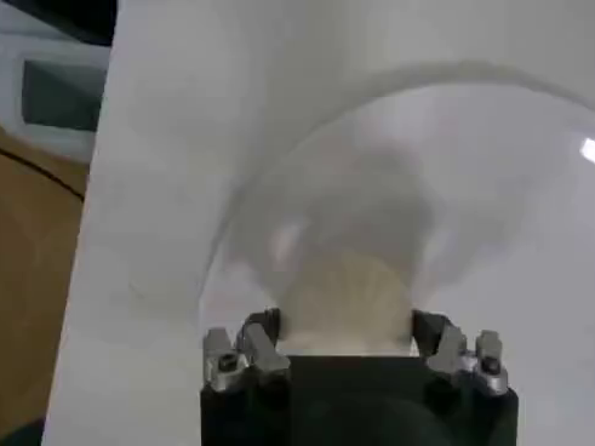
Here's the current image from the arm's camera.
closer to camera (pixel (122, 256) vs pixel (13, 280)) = pixel (122, 256)
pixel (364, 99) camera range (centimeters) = 26.4
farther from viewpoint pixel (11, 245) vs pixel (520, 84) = pixel (11, 245)
